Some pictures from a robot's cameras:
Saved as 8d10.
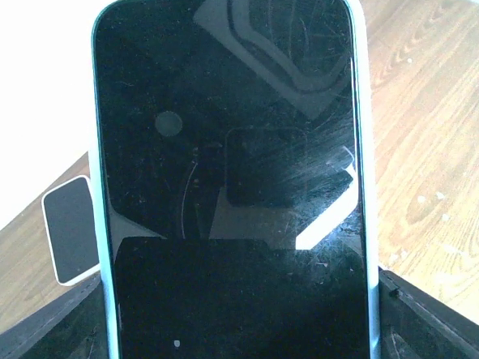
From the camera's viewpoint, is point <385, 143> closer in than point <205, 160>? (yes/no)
no
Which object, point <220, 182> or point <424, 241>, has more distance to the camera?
point <424, 241>
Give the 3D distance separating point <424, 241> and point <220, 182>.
13.6 inches
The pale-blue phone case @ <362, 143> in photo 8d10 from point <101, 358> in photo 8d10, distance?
3.5 inches
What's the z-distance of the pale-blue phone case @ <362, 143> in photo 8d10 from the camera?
3.3 inches
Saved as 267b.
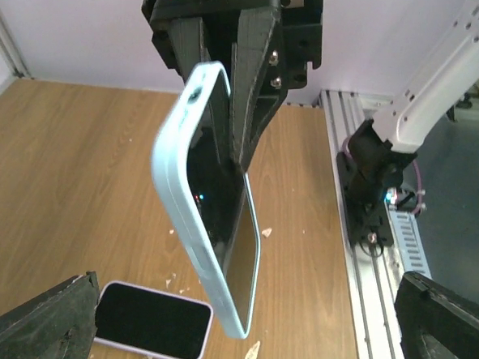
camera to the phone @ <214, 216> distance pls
5.4 inches
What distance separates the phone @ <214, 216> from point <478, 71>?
14.9 inches
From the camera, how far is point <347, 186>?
21.9 inches
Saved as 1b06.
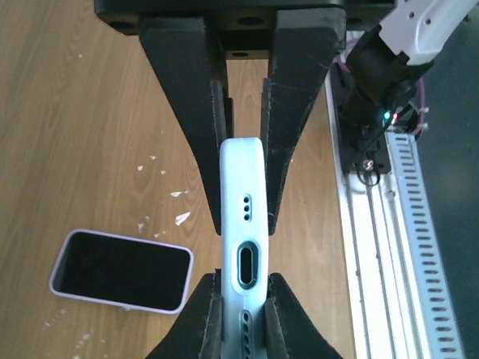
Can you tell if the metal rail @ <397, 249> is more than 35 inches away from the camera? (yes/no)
no
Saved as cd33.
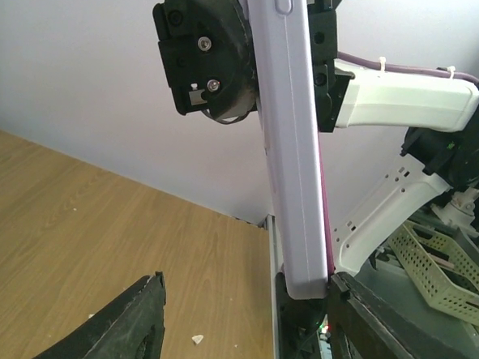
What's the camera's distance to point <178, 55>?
6.9 inches
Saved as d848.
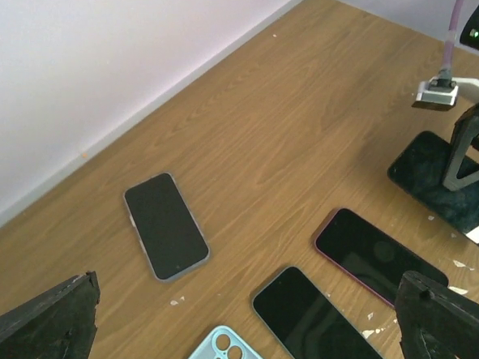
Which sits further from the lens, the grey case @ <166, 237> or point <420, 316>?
the grey case @ <166, 237>
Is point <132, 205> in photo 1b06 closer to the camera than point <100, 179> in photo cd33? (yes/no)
yes
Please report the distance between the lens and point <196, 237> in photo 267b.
4.7 inches
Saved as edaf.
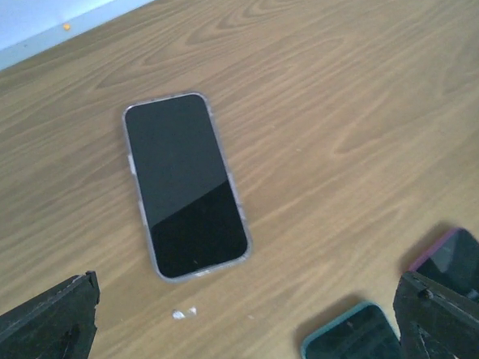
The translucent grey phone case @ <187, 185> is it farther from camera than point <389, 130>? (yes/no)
no
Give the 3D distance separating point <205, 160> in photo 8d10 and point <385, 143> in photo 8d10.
15.2 inches
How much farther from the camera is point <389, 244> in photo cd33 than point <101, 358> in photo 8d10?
33.5 inches
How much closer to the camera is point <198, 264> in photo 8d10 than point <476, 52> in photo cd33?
21.5 inches
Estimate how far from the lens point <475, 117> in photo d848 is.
12.6 inches
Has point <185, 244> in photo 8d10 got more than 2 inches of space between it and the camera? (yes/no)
yes
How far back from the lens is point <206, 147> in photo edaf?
10.4 inches
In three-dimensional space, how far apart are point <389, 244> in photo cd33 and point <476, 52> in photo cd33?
21.5 inches
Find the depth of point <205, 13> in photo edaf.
12.4 inches
